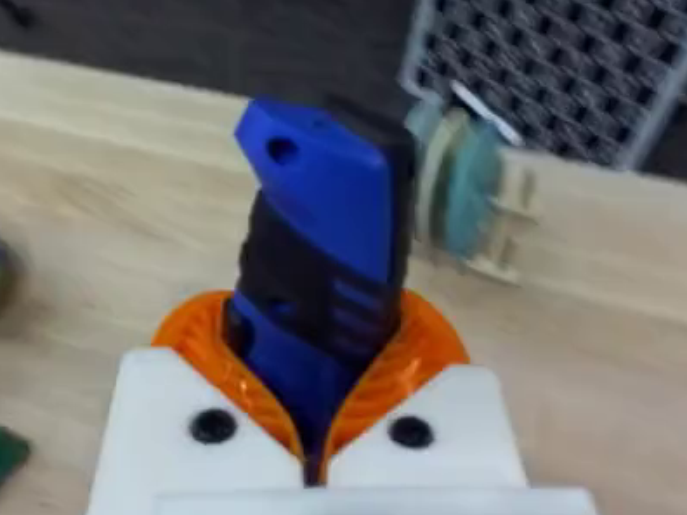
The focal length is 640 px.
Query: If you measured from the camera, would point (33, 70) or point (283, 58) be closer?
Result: Point (33, 70).
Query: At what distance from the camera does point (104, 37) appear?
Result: About 191.8 cm.
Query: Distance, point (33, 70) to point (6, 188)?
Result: About 16.1 cm.
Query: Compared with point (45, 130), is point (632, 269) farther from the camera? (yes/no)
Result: No.
